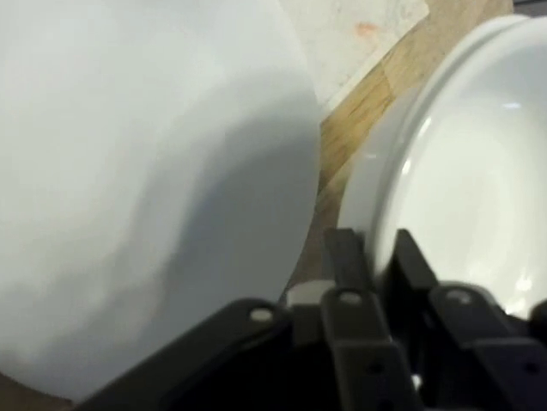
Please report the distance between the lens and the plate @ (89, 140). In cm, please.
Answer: The depth is 21.1 cm.
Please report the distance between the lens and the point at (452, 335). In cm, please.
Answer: The depth is 11.5 cm.
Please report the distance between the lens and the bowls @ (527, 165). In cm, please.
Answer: The depth is 21.9 cm.
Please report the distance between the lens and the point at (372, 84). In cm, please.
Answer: The depth is 34.2 cm.
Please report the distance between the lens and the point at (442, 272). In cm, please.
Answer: The depth is 22.2 cm.
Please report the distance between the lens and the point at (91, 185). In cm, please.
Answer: The depth is 21.3 cm.
